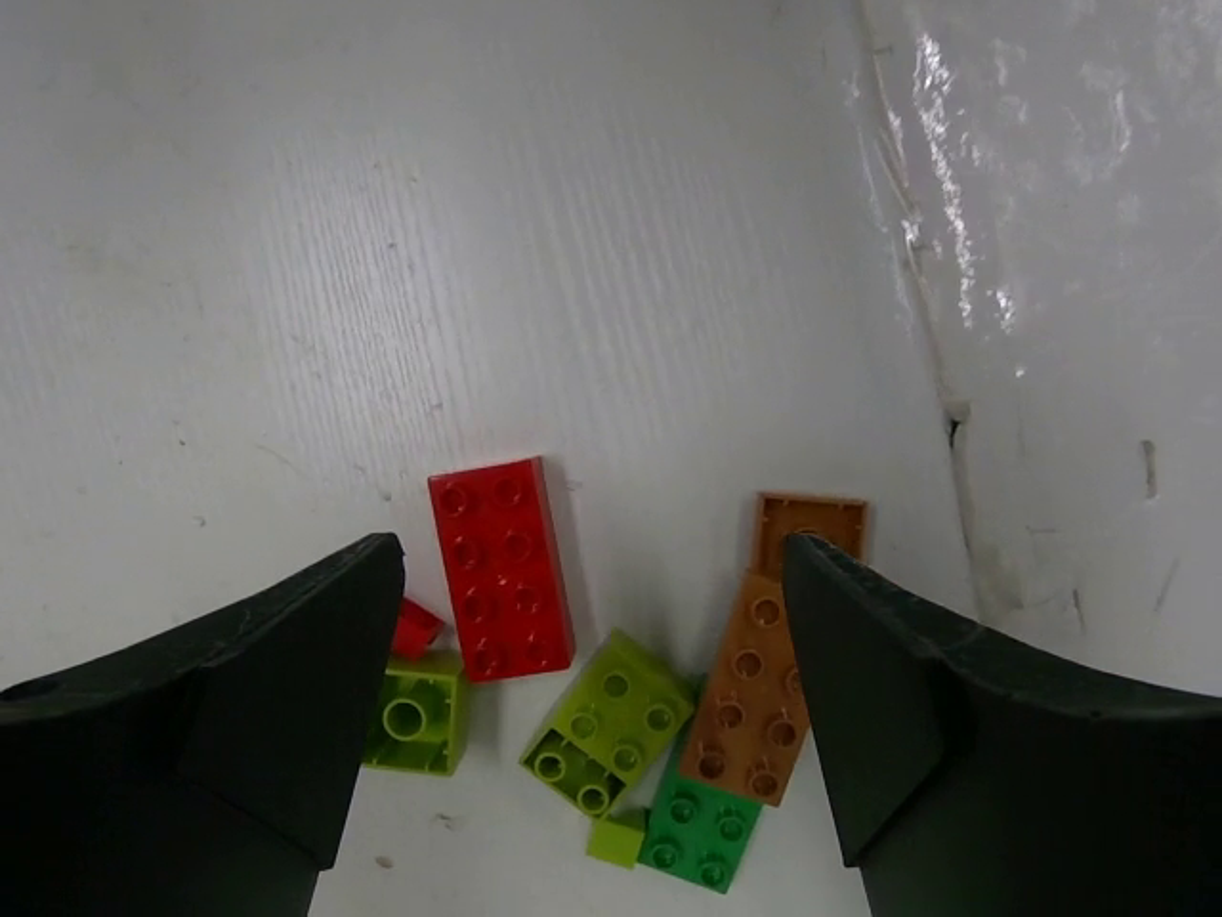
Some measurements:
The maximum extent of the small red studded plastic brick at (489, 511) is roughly 6.2 cm.
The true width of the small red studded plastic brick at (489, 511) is 3.3 cm.
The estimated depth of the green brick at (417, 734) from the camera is 22.2 cm.
